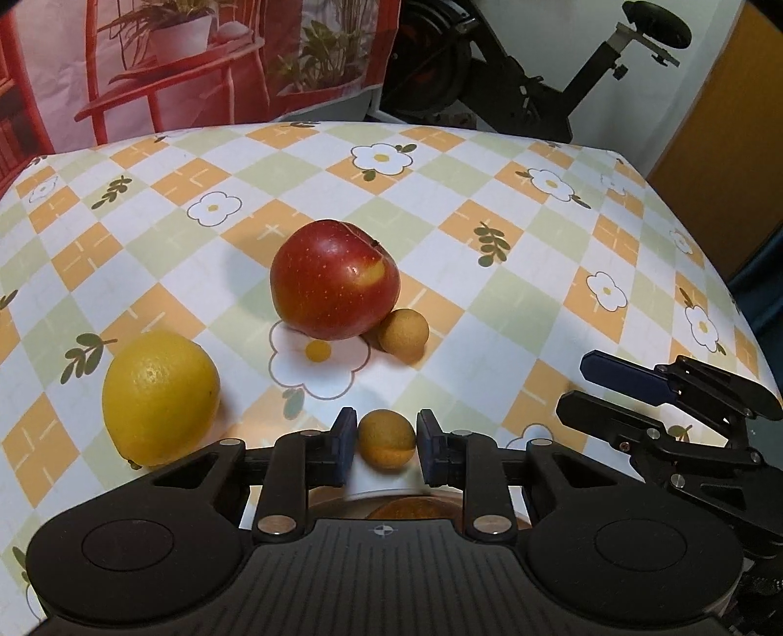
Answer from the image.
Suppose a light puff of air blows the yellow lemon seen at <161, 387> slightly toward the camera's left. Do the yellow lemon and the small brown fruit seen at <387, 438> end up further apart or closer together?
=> further apart
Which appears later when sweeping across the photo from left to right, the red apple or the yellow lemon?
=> the red apple
